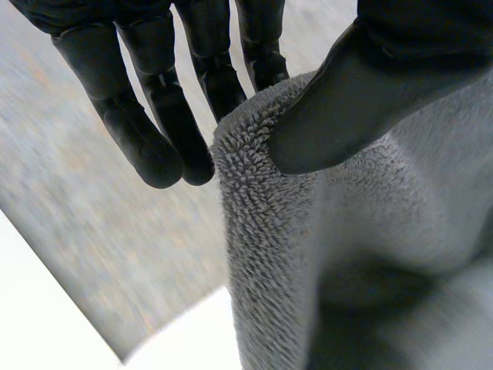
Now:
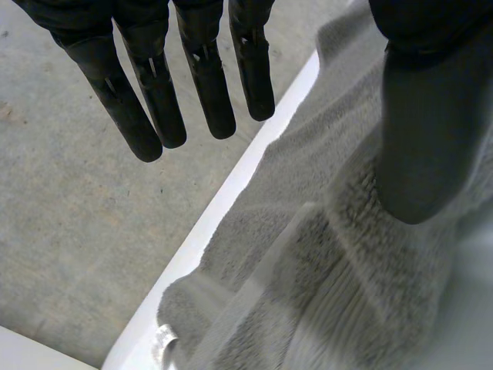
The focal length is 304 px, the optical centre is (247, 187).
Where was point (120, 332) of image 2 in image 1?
[149, 338]
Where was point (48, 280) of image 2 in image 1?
[111, 271]
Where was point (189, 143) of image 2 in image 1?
hidden
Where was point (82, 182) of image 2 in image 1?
[167, 199]
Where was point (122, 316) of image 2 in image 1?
[156, 325]
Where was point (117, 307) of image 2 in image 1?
[155, 316]
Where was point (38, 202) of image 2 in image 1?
[128, 204]
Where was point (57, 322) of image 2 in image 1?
[105, 307]
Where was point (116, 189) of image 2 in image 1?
[192, 215]
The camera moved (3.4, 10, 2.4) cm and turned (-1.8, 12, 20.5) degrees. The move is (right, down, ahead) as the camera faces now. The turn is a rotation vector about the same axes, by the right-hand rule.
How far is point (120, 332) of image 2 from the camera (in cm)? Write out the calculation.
Same point in image 1: (149, 338)
Lens distortion: small
Without the rotation = (149, 338) rotated by (1.8, -12, -20.5) degrees = (140, 375)
Parallax in y = 375 - 332 = 43 px
Pixels from centre = 375 - 187 = 188 px
Depth = (focal length * move down - pixels from centre * move ahead) / parallax = (304 * 10 - 188 * 2.4) / 43 = (3040 - 451.2) / 43 = 2588.8 / 43 = 60.2 cm
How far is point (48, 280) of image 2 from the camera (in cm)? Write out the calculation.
Same point in image 1: (111, 271)
Lens distortion: small
Without the rotation = (111, 271) rotated by (1.8, -12, -20.5) degrees = (72, 328)
Parallax in y = 328 - 280 = 48 px
Pixels from centre = 328 - 187 = 141 px
Depth = (focal length * move down - pixels from centre * move ahead) / parallax = (304 * 10 - 141 * 2.4) / 48 = (3040 - 338.4) / 48 = 2701.6 / 48 = 56.3 cm
